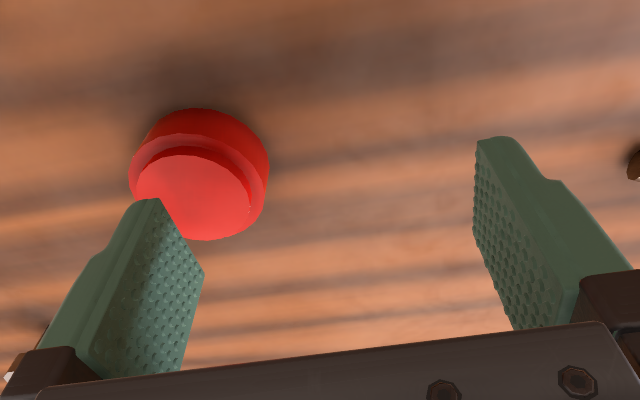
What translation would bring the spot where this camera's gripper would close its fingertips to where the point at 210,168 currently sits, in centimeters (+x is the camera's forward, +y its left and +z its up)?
(1.3, 4.0, 1.6)

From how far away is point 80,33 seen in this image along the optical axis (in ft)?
0.455

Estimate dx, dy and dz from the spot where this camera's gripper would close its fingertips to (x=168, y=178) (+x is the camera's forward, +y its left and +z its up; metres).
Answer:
(0.016, 0.056, 0.013)

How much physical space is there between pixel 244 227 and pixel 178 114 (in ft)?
0.170

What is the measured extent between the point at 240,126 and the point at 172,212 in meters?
0.042

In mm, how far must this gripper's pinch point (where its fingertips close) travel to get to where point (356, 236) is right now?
73

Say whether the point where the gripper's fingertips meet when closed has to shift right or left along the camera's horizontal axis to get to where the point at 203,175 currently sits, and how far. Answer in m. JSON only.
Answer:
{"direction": "left", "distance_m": 0.043}

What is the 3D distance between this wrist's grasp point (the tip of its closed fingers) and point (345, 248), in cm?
7.8

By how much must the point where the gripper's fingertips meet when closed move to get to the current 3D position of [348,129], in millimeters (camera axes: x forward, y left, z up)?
(31, -10, 33)

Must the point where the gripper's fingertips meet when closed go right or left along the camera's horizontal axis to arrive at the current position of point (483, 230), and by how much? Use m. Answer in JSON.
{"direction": "right", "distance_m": 0.047}

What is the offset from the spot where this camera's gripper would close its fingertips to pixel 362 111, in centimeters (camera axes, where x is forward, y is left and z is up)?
(2.6, -1.5, 3.9)

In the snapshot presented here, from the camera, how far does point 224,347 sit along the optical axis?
267mm

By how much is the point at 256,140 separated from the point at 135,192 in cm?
5.1

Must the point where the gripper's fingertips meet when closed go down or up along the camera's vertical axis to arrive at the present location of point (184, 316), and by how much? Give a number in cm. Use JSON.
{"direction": "down", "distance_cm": 3.2}

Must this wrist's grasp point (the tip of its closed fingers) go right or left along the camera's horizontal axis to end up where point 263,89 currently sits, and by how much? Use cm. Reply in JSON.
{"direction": "left", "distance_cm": 2.2}

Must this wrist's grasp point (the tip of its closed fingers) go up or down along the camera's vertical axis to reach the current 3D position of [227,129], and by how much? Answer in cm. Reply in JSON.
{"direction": "up", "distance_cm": 3.1}

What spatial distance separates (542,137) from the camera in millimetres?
164

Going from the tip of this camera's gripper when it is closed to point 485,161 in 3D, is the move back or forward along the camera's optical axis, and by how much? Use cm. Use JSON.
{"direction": "back", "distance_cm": 2.3}

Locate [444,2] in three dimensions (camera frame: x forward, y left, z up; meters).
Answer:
(0.132, -0.040, 0.064)

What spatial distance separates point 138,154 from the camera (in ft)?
0.484
